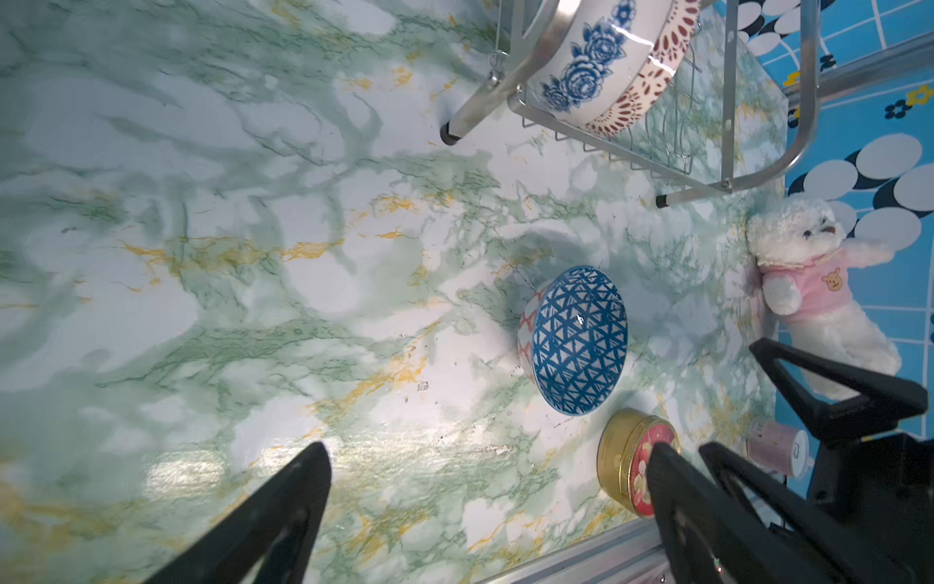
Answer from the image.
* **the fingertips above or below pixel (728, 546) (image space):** above
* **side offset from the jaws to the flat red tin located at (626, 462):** 5.9 inches to the right
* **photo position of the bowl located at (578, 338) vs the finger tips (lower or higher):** higher
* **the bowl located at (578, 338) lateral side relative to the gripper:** right
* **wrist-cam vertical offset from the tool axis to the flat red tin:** 9.0 inches down
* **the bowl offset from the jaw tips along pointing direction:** 8.2 inches
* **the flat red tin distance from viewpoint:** 13.4 inches
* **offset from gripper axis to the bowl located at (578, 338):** 3.9 inches to the right, 4.6 inches down
